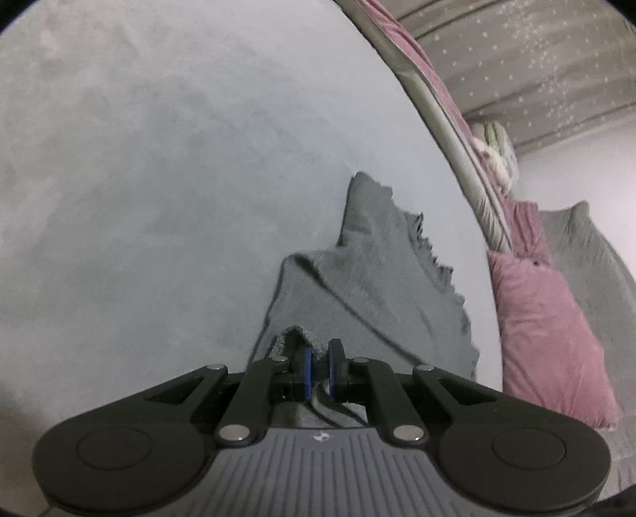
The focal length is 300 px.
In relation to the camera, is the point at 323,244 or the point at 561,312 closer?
the point at 323,244

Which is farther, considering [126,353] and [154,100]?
[154,100]

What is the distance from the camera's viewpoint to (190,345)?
0.126 metres

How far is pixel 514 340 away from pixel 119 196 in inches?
33.25

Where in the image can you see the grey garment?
[381,278]

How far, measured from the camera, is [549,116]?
1.582 m

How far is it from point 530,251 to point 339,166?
115.6 cm

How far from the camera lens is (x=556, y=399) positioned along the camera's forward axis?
50.1 centimetres

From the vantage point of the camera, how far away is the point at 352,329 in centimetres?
21.5

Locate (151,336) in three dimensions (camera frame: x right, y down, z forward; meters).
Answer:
(-0.074, 0.027, 0.113)

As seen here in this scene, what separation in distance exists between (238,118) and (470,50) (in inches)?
88.84

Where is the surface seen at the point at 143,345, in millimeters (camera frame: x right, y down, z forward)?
(-76, 30, 109)

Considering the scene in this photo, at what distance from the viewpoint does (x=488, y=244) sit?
97.3cm

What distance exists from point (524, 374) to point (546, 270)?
0.452m

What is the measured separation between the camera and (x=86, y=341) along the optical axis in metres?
0.090

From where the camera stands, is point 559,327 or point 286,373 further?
point 559,327

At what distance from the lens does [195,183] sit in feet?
0.494

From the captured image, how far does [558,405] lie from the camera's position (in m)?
0.491
